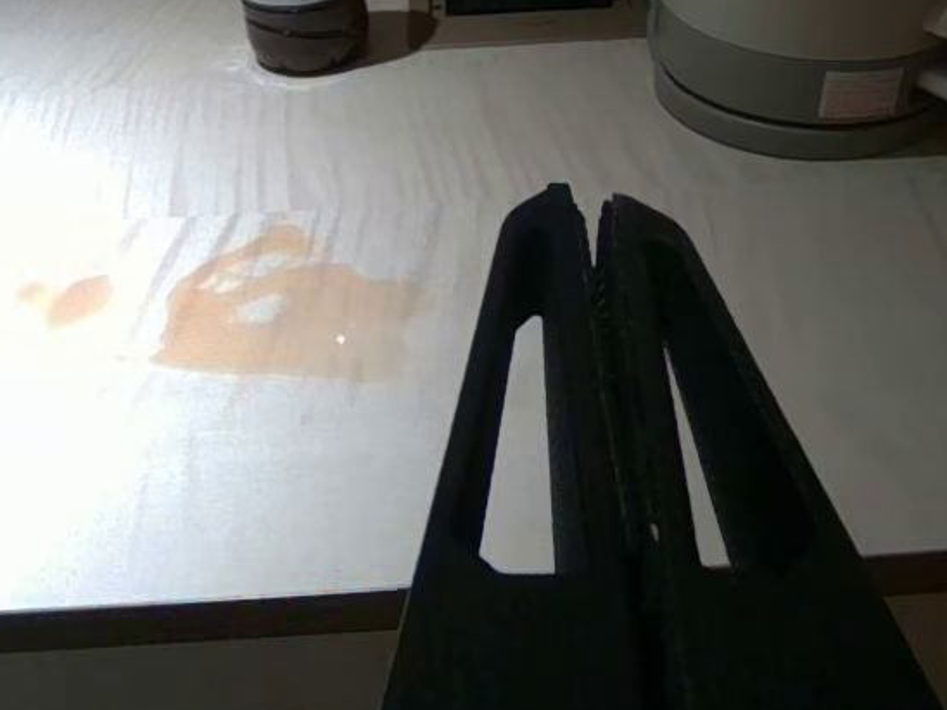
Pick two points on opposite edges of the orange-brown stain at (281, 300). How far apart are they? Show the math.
Actual size ≈ 10.1 cm
Opposite edges: (170, 294), (418, 309)
Size in pixels = √((418 − 170)² + (309 − 294)²) = 248 px
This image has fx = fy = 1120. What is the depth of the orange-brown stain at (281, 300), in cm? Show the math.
Depth = focal length × actual size / size in pixels = 1120 × 10.1 / 248 = 45.6 cm
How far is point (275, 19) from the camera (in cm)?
56.9
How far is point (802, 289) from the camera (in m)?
0.436
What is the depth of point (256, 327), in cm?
42.8
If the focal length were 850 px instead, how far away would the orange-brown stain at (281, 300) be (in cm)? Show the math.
Depth = focal length × actual size / size in pixels = 850 × 10.1 / 248 = 34.6 cm
